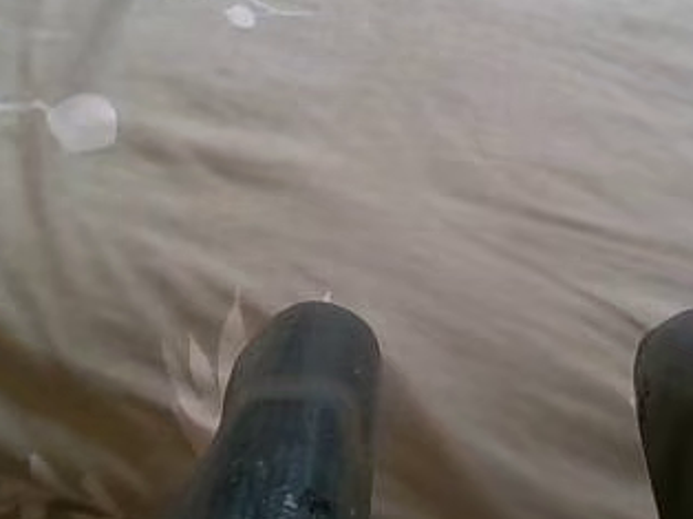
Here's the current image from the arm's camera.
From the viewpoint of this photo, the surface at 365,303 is 27.5 cm away.
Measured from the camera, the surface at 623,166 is 28.6 cm away.
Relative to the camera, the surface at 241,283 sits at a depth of 28.0 cm.
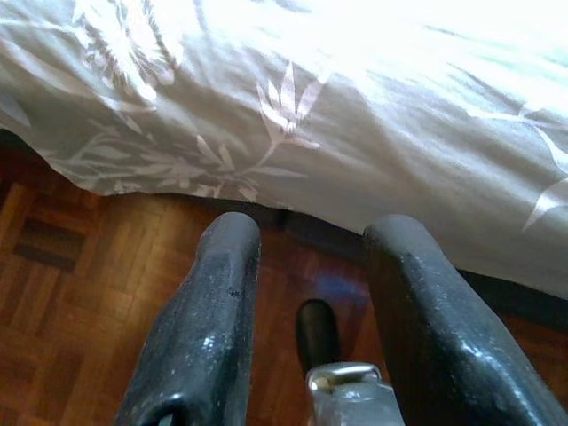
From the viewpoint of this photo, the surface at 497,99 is 23.6 cm away.
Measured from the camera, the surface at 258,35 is 24.8 cm away.
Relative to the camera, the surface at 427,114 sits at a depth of 23.8 cm.
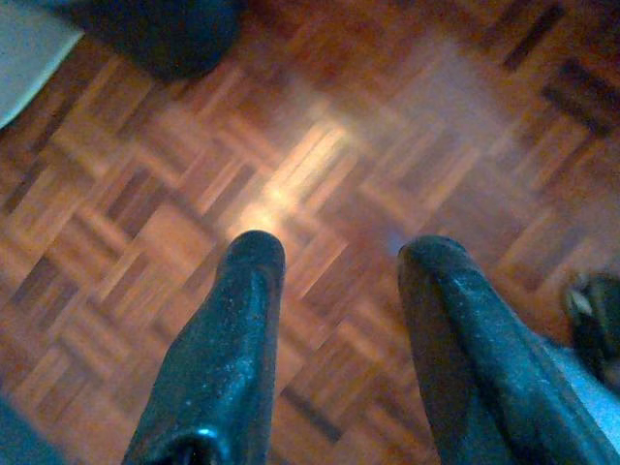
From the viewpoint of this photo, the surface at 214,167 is 71.2 cm away.
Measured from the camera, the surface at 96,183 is 75.5 cm away.
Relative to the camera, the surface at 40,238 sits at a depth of 76.3 cm.
